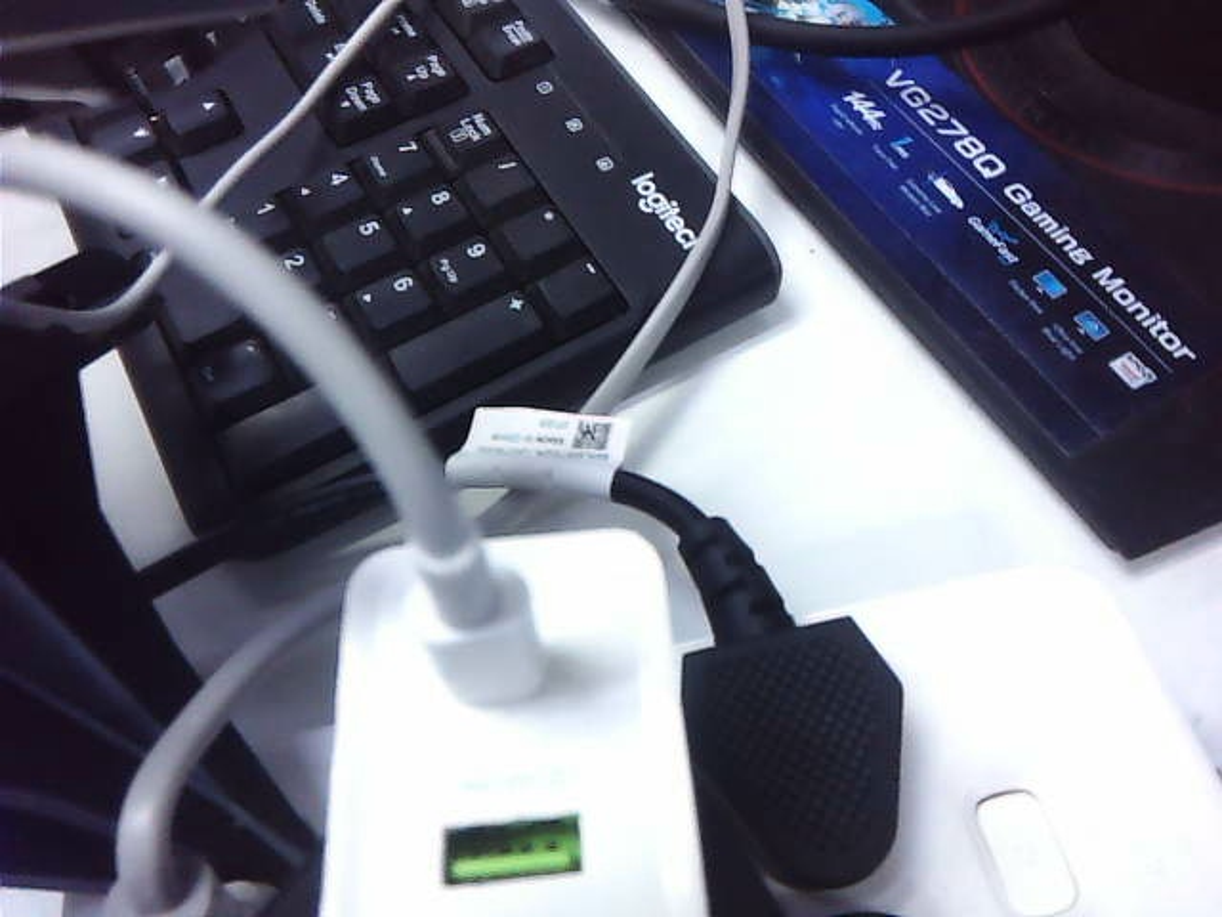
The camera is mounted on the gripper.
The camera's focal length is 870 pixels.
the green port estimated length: 13 mm
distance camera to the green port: 81 mm
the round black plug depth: 126 mm
